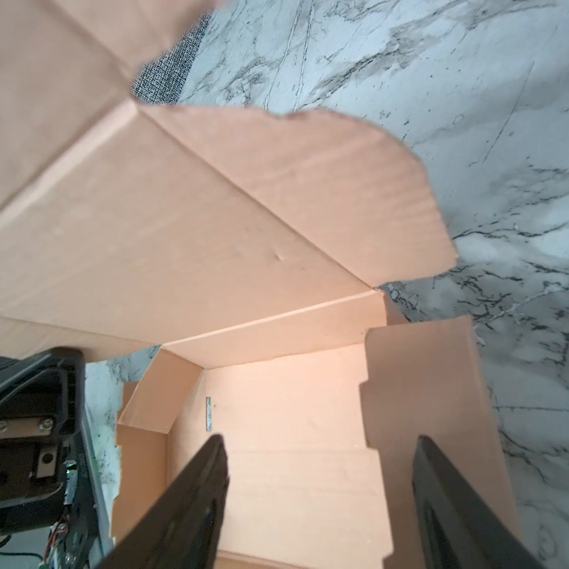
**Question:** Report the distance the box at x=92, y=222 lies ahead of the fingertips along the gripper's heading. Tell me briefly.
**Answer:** Still 0.3 in.

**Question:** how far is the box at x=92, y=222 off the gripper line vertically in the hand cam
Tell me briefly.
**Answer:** Just 2.6 in up.

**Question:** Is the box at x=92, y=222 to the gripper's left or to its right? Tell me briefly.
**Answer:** Looks like left.

